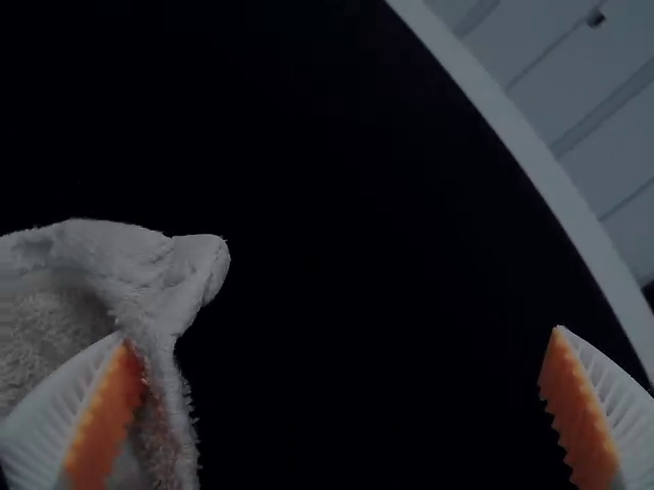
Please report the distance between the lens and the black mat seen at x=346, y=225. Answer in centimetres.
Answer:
Approximately 34.5 cm
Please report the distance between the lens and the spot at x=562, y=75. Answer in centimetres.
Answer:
Approximately 306.4 cm
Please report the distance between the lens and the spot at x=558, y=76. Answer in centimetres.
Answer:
Approximately 308.3 cm
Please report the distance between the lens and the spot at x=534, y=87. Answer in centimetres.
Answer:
Approximately 321.0 cm
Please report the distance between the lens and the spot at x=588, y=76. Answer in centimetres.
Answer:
Approximately 295.5 cm
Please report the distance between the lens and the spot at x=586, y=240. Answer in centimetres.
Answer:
Approximately 71.7 cm
